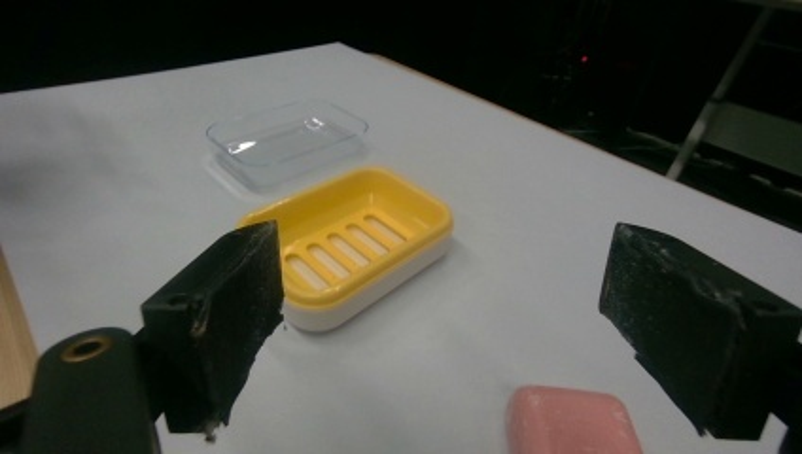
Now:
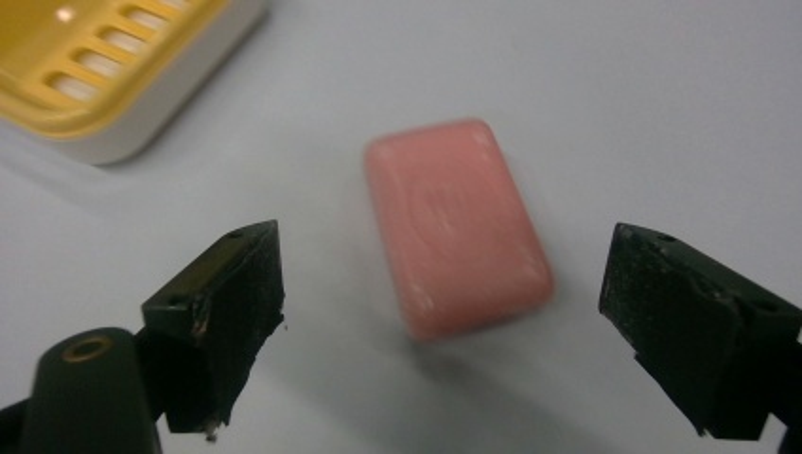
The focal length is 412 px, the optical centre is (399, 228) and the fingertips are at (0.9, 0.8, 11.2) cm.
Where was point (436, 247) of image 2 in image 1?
out of view
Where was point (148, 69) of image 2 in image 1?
[368, 278]
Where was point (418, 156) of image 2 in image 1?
[563, 412]
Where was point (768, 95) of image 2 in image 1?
out of view
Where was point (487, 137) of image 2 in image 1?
[623, 414]
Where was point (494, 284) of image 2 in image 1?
out of view
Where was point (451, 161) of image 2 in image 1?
[591, 426]
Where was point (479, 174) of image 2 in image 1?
[615, 446]
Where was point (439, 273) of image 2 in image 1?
out of view
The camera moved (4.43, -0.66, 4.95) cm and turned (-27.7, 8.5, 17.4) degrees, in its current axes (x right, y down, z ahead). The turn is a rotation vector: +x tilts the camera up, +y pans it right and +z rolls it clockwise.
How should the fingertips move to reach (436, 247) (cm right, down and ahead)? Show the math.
Same point in image 1: out of view, so can't triangulate
Estimated depth ~ 14.0 cm
Right of the camera = (x - centre x) * depth / focal length = (436 - 399) * 14.0 / 412 = 1.3 cm
Down from the camera = (y - centre y) * depth / focal length = (247 - 228) * 14.0 / 412 = 0.6 cm
Offset = (right, down, depth) - fingertips = (1.3, 0.6, 14.0) - (0.9, 0.8, 11.2) = (0.4, -0.2, 2.8) cm
Would closing now pinch that exact spot? no
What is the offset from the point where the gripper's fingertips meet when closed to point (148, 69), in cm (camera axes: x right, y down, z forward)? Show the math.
Same point in image 1: (368, 278)
Lens distortion: small
Corrected for the turn = (368, 278) rotated by (27.7, -8.5, -17.4) degrees = (287, 91)
Shift in x = 287 - 148 = 139 px
Pixels from centre = 287 - 399 = -112 px
Depth = (focal length * move right - pixels from centre * move ahead) / shift = (412 * 4.43 - (-112) * 4.95) / 139 = (1825.16 - (-554.4)) / 139 = 2379.56 / 139 = 17.1 cm
Right of the camera = (x - centre x) * depth / focal length = (148 - 399) * 17.1 / 412 = -10.4 cm
Down from the camera = (y - centre y) * depth / focal length = (69 - 228) * 17.1 / 412 = -6.6 cm
Offset = (right, down, depth) - fingertips = (-10.4, -6.6, 17.1) - (0.9, 0.8, 11.2) = (-11.3, -7.4, 5.9) cm
Would closing now pinch that exact spot? no
